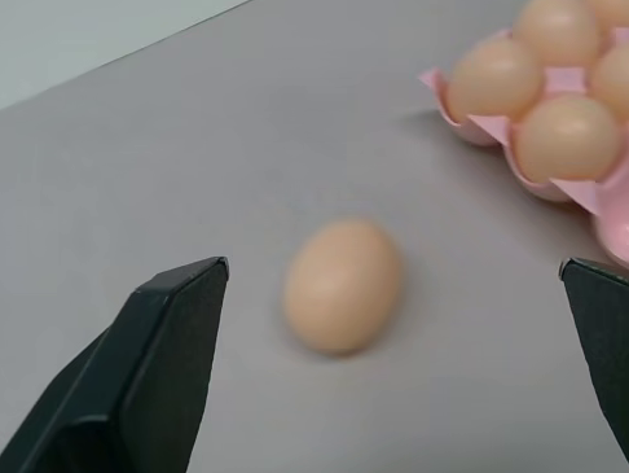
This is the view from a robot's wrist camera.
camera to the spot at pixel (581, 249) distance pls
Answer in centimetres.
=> approximately 19.5 centimetres
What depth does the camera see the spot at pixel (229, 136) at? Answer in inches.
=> approximately 9.6 inches
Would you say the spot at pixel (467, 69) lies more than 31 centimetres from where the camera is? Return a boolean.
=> false
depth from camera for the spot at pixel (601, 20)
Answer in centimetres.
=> approximately 23.3 centimetres
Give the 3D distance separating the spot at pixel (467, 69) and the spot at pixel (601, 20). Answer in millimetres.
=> approximately 83 millimetres
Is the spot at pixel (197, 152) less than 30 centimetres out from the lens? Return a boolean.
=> true
